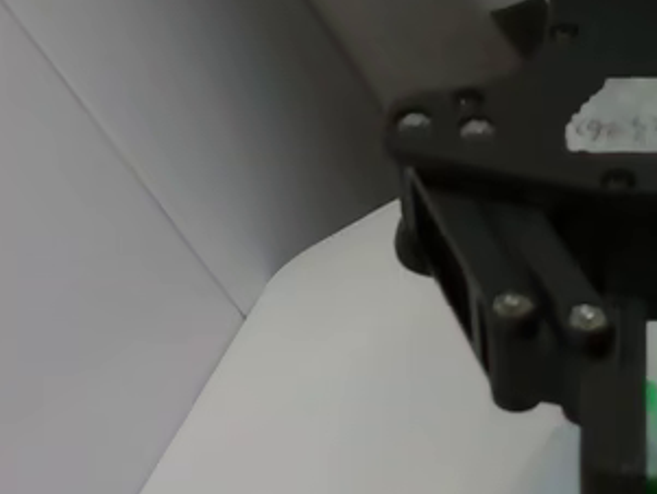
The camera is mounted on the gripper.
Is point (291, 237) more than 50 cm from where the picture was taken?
Yes.
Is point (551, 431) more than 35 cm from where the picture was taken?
Yes.
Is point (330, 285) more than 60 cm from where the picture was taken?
Yes.
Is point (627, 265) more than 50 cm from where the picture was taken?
No.
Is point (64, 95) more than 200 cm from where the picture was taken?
No.
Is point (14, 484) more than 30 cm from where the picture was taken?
Yes.
